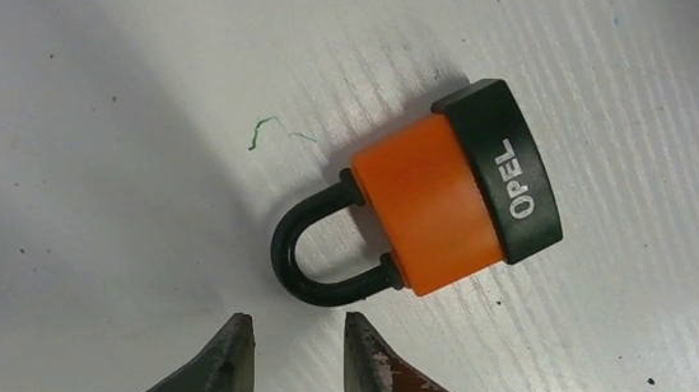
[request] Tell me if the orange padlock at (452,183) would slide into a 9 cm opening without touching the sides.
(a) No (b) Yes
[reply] b
